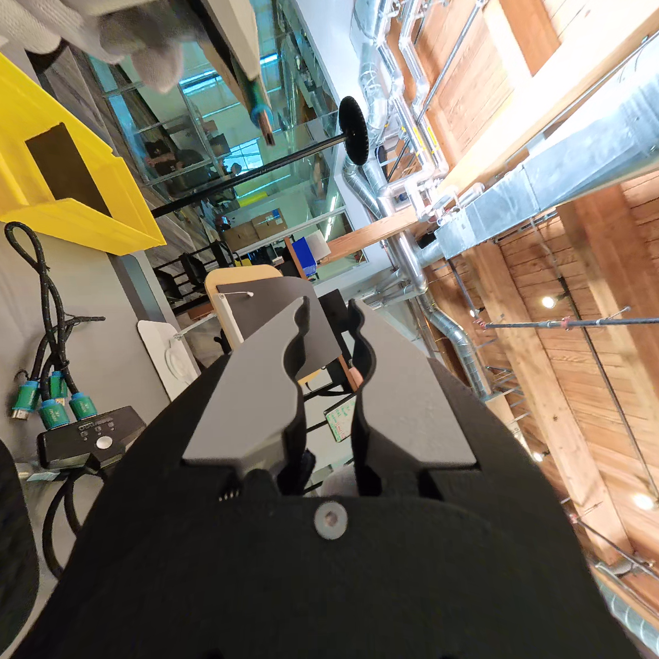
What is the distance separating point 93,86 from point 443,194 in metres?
4.063

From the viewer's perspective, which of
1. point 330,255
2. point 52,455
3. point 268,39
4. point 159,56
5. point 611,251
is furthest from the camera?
point 268,39

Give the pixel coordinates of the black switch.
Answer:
[86, 446]

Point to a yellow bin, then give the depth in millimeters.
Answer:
(70, 177), 495 millimeters

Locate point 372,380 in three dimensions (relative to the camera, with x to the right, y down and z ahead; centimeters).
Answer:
(1.3, 1.6, 8.5)

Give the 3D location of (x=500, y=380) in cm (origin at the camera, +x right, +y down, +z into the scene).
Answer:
(244.9, 72.7, 396.2)

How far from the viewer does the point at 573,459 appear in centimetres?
321.4

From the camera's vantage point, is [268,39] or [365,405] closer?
[365,405]

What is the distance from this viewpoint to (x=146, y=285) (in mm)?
708

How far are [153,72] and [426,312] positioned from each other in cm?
407.3

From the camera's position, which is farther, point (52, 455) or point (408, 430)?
point (52, 455)

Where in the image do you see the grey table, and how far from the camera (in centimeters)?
(106, 338), 48.2 centimeters

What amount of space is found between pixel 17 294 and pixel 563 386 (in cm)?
425.0

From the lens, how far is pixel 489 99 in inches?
100.99

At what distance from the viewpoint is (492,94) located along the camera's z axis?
2525 mm

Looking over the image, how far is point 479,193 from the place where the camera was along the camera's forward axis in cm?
234.8

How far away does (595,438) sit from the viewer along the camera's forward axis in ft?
10.079

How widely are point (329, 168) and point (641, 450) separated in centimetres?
506.4

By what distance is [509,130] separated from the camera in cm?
192.8

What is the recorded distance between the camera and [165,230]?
3379mm
